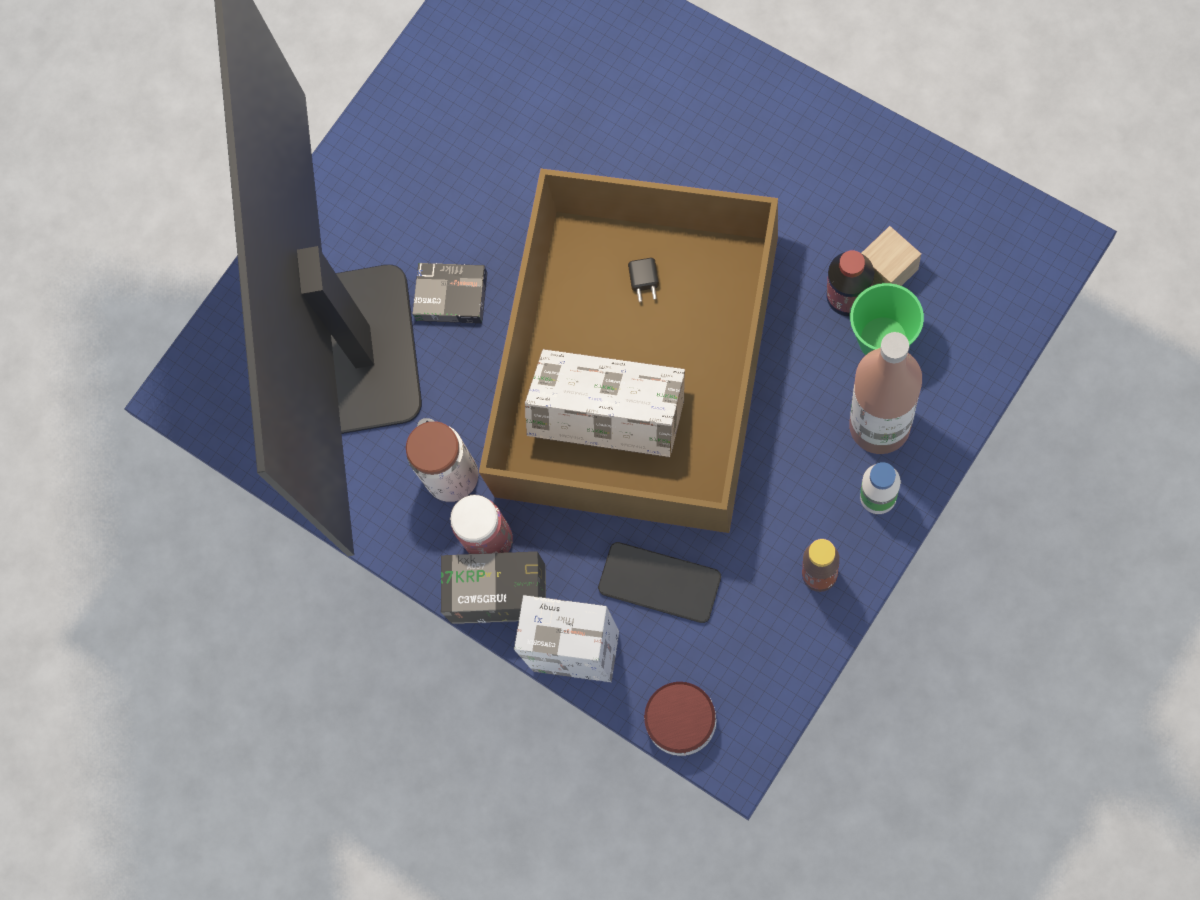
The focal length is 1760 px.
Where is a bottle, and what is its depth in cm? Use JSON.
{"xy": [885, 396], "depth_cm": 199.6}
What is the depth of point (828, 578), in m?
2.082
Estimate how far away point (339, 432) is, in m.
2.115
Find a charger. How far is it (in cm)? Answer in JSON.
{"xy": [643, 276], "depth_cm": 226.2}
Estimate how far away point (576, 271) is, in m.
2.294
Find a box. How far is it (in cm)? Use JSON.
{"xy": [450, 293], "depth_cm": 227.7}
